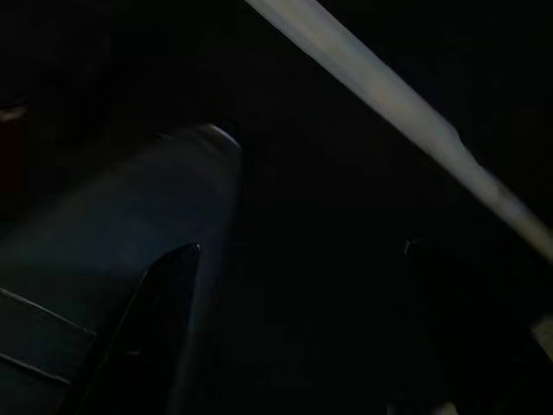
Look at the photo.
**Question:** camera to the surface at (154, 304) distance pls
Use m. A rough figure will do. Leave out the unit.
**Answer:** 0.08

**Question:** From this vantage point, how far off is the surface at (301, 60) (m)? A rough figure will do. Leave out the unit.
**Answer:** 0.51

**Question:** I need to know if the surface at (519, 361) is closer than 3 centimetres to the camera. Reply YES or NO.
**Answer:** NO

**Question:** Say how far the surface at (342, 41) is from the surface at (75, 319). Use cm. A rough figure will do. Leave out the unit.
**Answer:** 53

